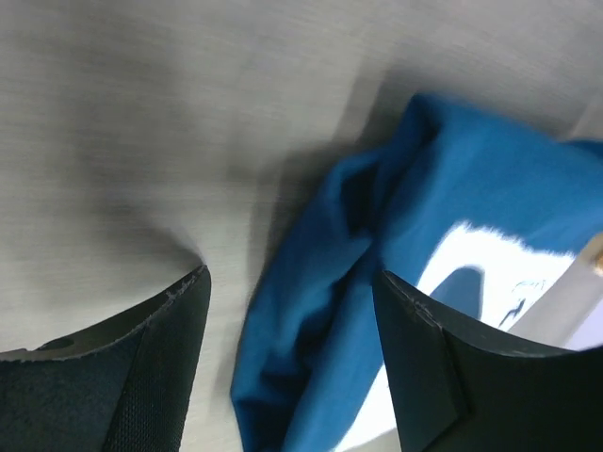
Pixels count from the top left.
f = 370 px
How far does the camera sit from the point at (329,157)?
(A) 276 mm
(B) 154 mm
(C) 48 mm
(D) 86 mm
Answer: (B)
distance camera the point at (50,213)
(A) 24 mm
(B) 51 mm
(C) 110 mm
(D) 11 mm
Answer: (C)
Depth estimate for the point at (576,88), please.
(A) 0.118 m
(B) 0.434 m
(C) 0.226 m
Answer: (C)
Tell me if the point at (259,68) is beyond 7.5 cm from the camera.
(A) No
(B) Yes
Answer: (B)
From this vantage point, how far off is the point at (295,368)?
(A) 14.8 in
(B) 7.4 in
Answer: (B)
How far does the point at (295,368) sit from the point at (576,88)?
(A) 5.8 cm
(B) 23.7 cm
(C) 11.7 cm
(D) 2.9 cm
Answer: (B)
